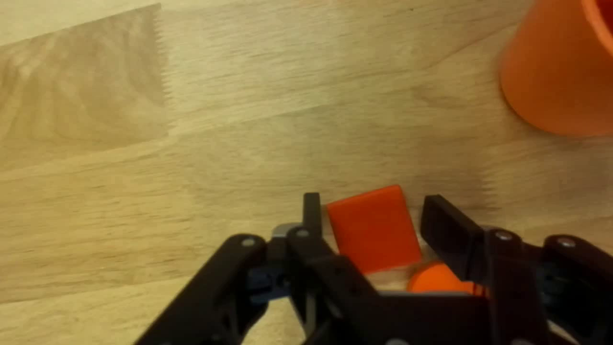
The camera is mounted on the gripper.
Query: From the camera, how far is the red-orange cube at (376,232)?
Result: 14.5 cm
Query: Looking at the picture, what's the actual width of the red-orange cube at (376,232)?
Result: 3.2 cm
